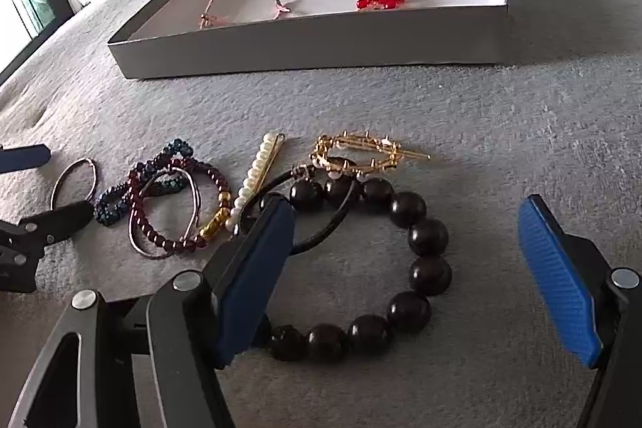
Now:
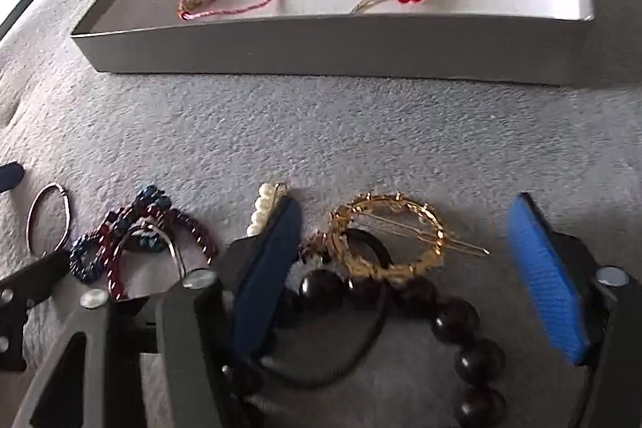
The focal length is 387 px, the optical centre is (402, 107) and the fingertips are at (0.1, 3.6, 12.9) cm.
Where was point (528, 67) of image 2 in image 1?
[465, 48]
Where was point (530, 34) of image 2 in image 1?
[464, 21]
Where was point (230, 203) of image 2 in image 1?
[240, 151]
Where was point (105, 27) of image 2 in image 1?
[138, 37]
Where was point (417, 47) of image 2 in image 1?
[382, 37]
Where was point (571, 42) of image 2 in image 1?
[498, 29]
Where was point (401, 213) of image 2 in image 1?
[370, 146]
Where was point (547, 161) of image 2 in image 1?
[481, 111]
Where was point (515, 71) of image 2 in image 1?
[456, 53]
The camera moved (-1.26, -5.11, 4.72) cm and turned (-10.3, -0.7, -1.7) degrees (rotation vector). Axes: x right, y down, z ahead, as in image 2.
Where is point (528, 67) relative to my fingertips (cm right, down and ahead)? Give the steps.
In image 1: (465, 48)
Lens distortion: small
Without the rotation = (465, 48) rotated by (10.3, 0.7, 1.7) degrees = (476, -24)
Parallax in y = -24 - 67 = -91 px
Pixels from centre = -24 - 107 = -131 px
Depth = (focal length · move down - pixels from centre · move ahead) / parallax = (387 · (-5.11) - (-131) · 4.72) / (-91) = (-1977.57 - (-618.32)) / (-91) = -1359.25 / (-91) = 14.9 cm
Right of the camera ≈ 5.1 cm
Down from the camera ≈ -1.6 cm
From the fingertips = (right, down, depth) - fingertips = (5.1, -1.6, 14.9) - (0.1, 3.6, 12.9) = (5.0, -5.2, 2.0) cm
Between the fingers? no
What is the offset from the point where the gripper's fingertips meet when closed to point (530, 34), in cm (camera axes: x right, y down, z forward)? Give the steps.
In image 1: (464, 21)
Lens distortion: small
Without the rotation = (464, 21) rotated by (10.3, 0.7, 1.7) degrees = (476, -54)
Parallax in y = -54 - 34 = -88 px
Pixels from centre = -54 - 107 = -161 px
Depth = (focal length · move down - pixels from centre · move ahead) / parallax = (387 · (-5.11) - (-161) · 4.72) / (-88) = (-1977.57 - (-759.92)) / (-88) = -1217.65 / (-88) = 13.8 cm
Right of the camera ≈ 4.9 cm
Down from the camera ≈ -2.8 cm
From the fingertips = (right, down, depth) - fingertips = (4.9, -2.8, 13.8) - (0.1, 3.6, 12.9) = (4.8, -6.4, 0.9) cm
Between the fingers? no
